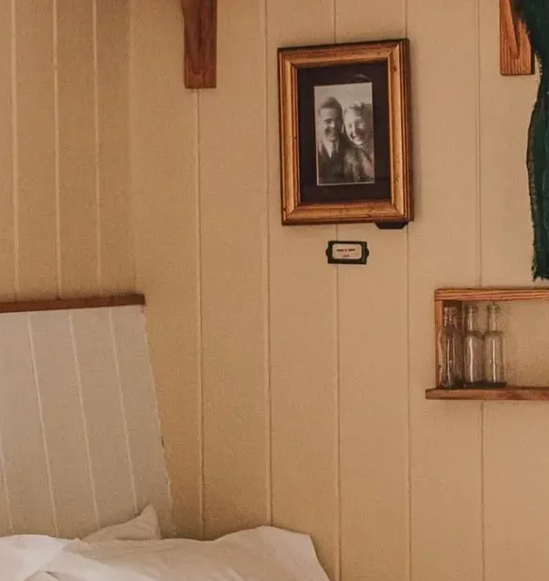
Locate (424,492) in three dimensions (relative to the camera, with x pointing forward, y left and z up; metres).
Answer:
(3.01, -0.29, -0.39)

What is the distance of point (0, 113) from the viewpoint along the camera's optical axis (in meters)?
2.91

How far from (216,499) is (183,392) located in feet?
0.74

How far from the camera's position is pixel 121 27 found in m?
3.22

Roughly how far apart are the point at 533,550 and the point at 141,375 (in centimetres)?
86

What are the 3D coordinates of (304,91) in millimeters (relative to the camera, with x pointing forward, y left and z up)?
(3068, -58, 383)

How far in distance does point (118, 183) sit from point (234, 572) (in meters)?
0.85

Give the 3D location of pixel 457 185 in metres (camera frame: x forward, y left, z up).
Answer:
(2.97, -0.34, 0.20)

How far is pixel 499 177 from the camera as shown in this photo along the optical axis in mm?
2932

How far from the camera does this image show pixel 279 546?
306 cm

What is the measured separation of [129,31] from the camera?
3.24 m

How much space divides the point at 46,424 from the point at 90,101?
66 centimetres

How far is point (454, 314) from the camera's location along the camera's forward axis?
2988mm

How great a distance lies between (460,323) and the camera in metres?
3.01

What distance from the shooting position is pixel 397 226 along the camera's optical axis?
118 inches

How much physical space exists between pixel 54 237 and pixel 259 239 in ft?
1.33

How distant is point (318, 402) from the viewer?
10.1 ft

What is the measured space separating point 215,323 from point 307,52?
57 centimetres
